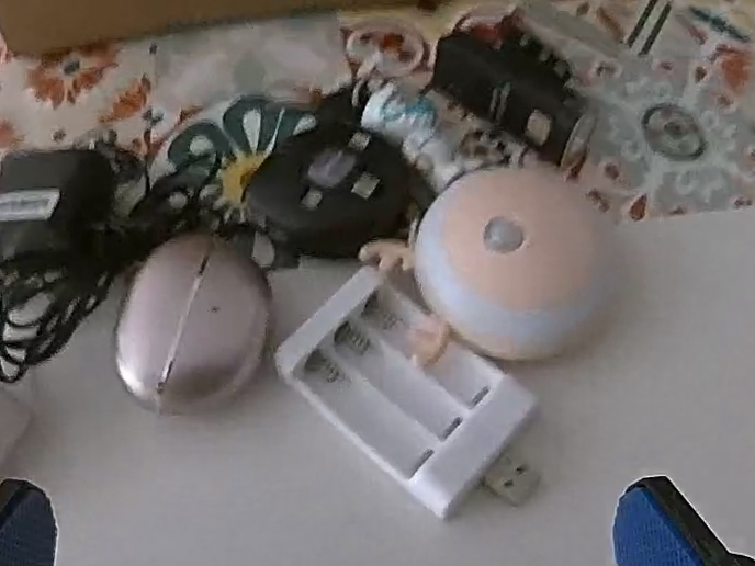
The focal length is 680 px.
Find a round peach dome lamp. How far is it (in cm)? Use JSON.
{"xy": [508, 264], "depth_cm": 20.4}
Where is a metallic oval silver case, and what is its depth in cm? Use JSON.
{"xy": [190, 339], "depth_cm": 20.4}
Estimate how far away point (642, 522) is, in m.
0.097
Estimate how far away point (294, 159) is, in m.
0.237
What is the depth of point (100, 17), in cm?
29.7
